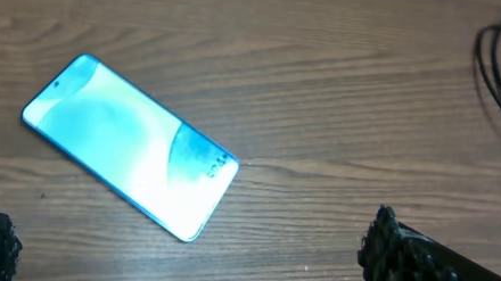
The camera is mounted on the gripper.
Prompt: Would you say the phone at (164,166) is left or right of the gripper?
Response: Left

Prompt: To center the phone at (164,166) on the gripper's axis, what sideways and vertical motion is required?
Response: Left by 0.024 m, then down by 0.091 m

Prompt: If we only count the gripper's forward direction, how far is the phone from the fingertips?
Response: 0.156 m

